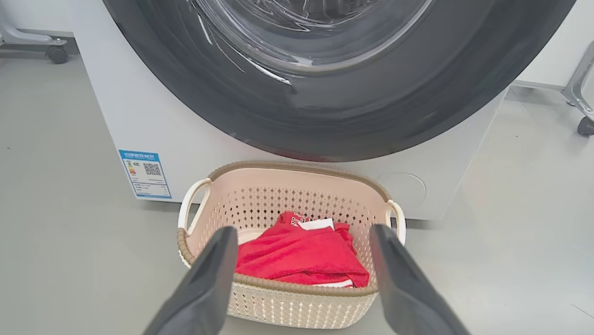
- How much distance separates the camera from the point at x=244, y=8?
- 0.430 meters from the camera.
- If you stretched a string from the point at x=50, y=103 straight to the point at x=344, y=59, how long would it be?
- Roughly 0.798 meters.
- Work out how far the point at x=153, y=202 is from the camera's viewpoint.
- It's about 0.634 meters away.
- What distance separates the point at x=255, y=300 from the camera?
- About 0.401 meters.
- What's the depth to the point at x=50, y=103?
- It's roughly 0.852 meters from the lens.
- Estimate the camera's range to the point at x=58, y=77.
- I'd say 0.955 meters.
